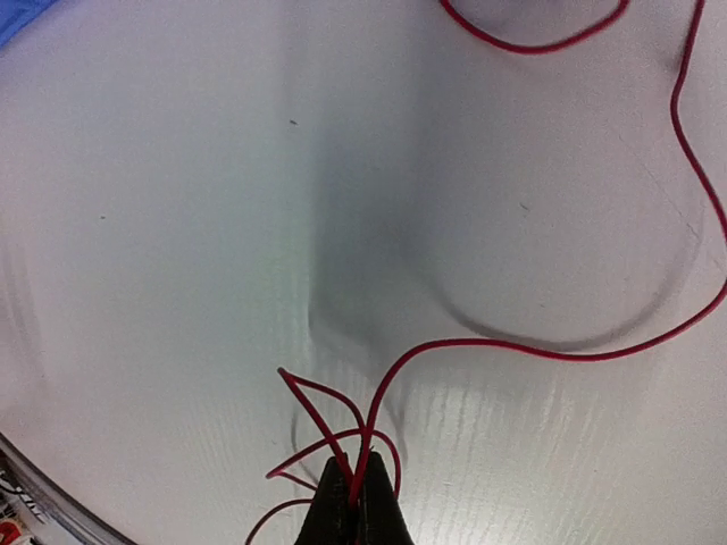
Measured point to point, the surface at column 441, row 248 and the surface at column 142, row 296 are 4.8 inches apart.
Measured point to point, the surface at column 155, row 143 and the surface at column 328, row 417 are 4.6 inches apart.
Measured point to point, the surface at column 289, row 366 and the surface at column 486, row 26 are 4.7 inches apart.
The surface at column 155, row 143 lies at roughly 4.9 inches from the camera.
